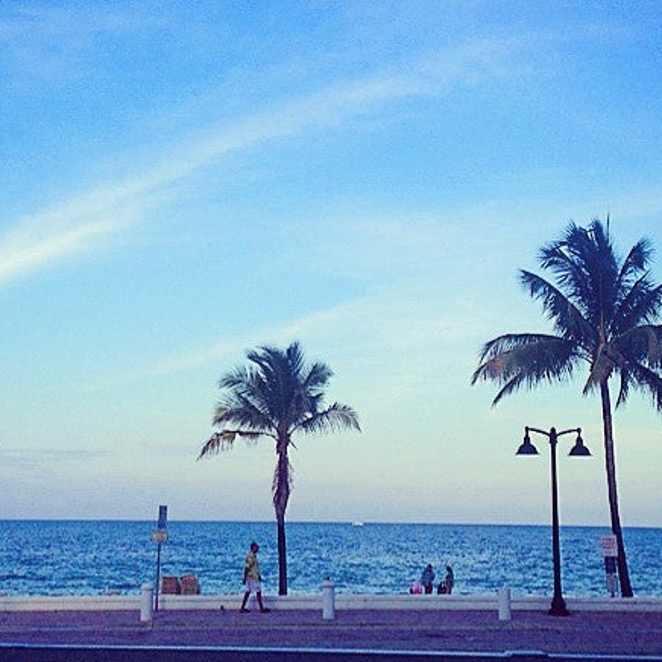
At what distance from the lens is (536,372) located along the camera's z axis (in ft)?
101

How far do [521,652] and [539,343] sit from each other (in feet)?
92.8

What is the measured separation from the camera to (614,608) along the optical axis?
26721mm

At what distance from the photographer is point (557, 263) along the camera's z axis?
104 feet

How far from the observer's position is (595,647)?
742 inches

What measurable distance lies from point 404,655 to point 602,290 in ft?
95.9

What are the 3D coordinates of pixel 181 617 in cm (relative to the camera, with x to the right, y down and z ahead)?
(-384, 733, 2376)

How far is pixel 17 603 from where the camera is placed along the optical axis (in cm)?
2457

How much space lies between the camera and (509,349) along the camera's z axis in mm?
30904

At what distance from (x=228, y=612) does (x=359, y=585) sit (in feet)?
157

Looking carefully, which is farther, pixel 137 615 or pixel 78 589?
pixel 78 589

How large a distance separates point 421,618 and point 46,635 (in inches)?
369

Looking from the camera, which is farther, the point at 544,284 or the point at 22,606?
the point at 544,284

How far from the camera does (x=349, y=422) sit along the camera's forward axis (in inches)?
1412

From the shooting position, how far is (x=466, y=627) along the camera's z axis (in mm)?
22061

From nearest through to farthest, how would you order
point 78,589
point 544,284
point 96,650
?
point 96,650, point 544,284, point 78,589

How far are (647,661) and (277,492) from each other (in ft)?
107

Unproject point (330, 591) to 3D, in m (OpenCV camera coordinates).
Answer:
(-0.04, 6.52, 23.47)

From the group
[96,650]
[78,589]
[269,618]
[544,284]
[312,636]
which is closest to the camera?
[96,650]

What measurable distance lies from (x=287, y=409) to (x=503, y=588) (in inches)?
518

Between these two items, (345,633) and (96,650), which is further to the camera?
(345,633)

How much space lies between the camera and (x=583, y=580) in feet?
265

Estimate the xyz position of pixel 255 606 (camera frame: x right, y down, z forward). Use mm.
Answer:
(-2105, 7662, 25935)
